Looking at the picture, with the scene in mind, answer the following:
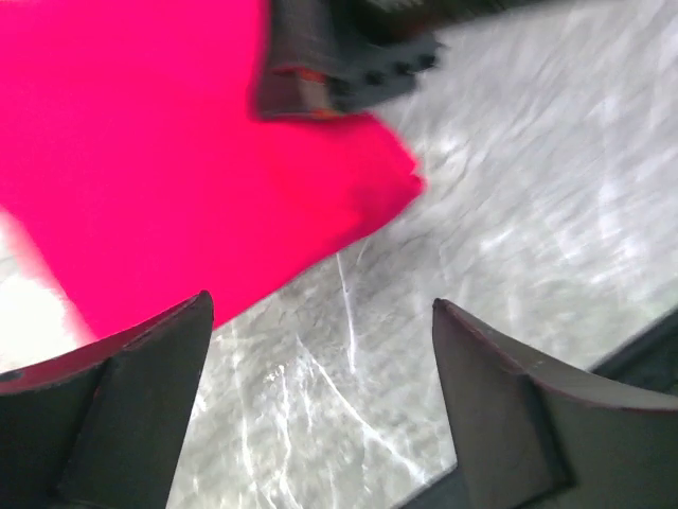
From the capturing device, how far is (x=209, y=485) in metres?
0.279

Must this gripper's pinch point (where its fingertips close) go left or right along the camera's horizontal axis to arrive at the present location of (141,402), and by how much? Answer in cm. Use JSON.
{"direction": "left", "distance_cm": 4.1}

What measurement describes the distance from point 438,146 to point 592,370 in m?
0.216

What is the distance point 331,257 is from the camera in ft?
0.947

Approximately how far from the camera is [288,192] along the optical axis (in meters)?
0.274

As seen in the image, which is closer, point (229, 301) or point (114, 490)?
point (114, 490)

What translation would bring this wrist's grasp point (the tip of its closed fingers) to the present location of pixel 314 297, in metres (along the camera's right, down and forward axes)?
(-0.010, 0.010, 0.138)

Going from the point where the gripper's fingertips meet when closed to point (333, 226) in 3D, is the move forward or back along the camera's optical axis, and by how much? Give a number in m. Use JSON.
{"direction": "forward", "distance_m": 0.131}

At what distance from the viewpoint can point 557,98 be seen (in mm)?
315

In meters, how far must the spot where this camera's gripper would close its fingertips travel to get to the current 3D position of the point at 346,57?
0.093

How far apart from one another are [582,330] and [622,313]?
3.9cm

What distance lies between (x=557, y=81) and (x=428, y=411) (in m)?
0.269

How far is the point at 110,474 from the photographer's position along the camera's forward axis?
0.279ft

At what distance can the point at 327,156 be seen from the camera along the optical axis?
273 mm

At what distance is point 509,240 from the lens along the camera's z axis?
0.311m

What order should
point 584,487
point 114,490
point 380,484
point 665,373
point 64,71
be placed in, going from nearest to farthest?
point 584,487, point 114,490, point 64,71, point 380,484, point 665,373

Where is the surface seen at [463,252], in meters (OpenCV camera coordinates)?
(0.093, -0.003, 0.305)

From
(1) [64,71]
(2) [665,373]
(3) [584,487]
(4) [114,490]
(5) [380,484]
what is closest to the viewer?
(3) [584,487]

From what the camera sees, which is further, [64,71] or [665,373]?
[665,373]

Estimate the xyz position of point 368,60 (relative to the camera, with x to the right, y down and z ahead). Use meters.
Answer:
(0.012, -0.077, 0.162)

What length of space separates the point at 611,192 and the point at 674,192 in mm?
59

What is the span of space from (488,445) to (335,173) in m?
0.209

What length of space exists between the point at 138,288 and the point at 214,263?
0.050m

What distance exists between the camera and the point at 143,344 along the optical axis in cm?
9.8

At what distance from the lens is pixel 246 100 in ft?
0.876

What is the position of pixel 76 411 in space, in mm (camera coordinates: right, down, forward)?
(-47, 28, 74)

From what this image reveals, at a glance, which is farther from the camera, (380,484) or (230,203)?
(380,484)
